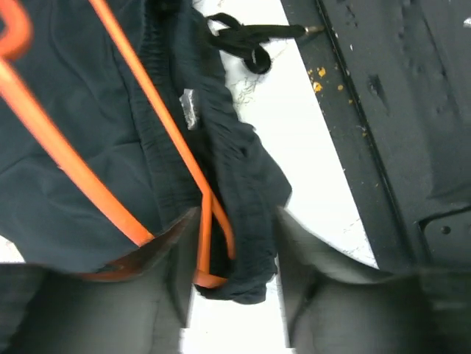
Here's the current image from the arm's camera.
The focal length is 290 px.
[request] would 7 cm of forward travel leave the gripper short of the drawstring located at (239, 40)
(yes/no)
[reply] Yes
